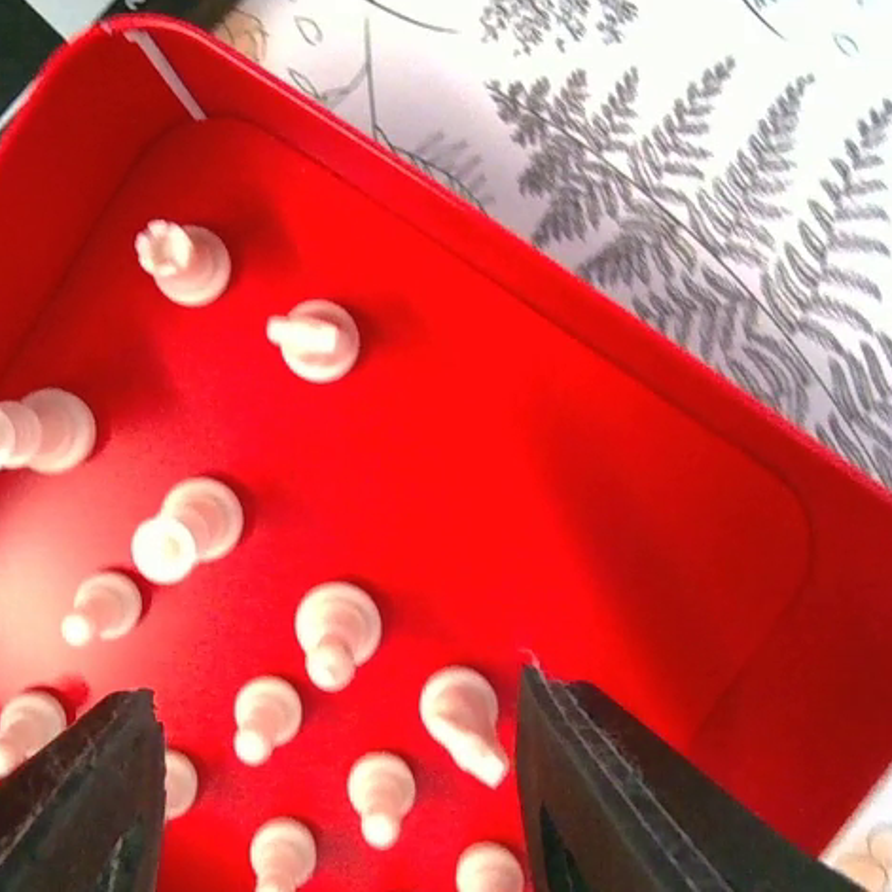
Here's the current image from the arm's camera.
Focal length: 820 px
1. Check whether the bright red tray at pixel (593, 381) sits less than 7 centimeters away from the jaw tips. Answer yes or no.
no
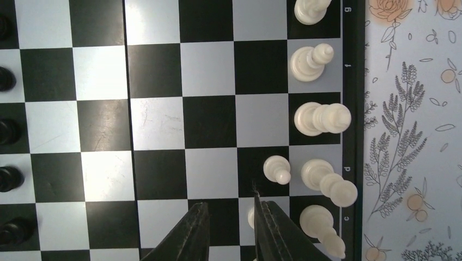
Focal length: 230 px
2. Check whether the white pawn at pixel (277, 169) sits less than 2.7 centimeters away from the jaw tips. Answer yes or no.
no
